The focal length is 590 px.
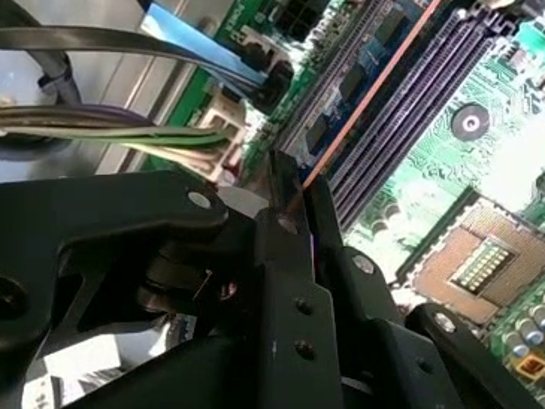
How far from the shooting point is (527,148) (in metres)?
0.188

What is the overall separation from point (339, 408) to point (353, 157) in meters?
0.117

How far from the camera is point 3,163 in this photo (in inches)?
7.89

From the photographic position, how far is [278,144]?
179mm

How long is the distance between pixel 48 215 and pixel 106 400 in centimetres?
3.0

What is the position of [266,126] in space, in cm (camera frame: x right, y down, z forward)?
(-0.2, -2.3, 17.7)

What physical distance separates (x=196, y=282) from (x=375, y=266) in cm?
4.1

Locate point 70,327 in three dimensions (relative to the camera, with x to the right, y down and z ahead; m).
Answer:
(-0.033, 0.020, 0.095)

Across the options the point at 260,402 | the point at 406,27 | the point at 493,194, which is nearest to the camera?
the point at 260,402

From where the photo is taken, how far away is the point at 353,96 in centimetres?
17.4

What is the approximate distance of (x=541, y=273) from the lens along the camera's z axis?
0.683 feet

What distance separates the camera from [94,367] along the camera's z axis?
0.187 meters

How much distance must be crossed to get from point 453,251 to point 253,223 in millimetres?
105

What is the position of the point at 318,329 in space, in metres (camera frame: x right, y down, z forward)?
(0.007, 0.019, 0.088)

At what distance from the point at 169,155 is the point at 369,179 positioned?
0.069 metres

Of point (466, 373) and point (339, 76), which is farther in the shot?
point (339, 76)

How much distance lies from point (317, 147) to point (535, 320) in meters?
0.108

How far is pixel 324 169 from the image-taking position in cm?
18.5

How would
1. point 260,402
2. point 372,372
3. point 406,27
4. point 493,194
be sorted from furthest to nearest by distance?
point 493,194
point 406,27
point 372,372
point 260,402

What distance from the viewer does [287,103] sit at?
0.176 metres

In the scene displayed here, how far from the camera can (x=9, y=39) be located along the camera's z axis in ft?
0.438

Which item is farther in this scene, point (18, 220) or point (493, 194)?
point (493, 194)

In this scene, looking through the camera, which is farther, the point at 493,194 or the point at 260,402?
the point at 493,194
